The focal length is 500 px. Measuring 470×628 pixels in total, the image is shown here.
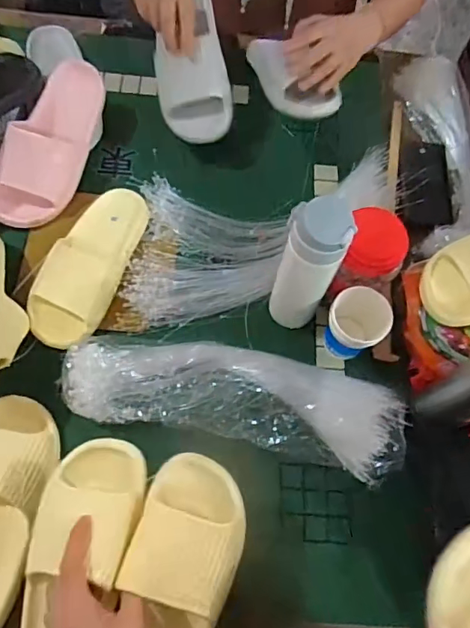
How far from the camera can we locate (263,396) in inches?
25.24

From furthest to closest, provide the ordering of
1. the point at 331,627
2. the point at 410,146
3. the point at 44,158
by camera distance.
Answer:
the point at 410,146
the point at 44,158
the point at 331,627

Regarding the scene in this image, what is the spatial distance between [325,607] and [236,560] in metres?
0.19

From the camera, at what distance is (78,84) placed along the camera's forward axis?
0.75 m

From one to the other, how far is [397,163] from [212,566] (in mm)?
656

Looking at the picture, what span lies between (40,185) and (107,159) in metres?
0.12

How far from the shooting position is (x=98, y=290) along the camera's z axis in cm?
68.3

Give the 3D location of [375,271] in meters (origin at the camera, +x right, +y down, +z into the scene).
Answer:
(0.175, -0.053, 0.622)

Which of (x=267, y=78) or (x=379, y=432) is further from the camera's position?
(x=267, y=78)

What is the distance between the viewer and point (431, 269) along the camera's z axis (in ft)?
2.08

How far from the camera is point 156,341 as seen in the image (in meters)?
0.67

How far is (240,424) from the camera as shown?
2.076 feet

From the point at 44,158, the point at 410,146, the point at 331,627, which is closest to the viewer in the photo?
the point at 331,627

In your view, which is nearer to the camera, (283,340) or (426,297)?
(426,297)

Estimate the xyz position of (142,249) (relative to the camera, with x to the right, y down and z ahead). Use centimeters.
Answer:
(-13.4, -9.3, 72.2)

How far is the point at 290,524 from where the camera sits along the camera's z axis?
2.054 feet

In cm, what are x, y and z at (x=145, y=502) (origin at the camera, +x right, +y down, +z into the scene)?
(-8.9, 18.6, 49.3)

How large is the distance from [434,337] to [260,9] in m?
0.65

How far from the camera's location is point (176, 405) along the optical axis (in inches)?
24.73

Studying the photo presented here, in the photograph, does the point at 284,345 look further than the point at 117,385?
Yes

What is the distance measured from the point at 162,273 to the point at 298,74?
338mm

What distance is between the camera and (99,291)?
0.68 metres

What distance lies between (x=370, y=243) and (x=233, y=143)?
29.8cm
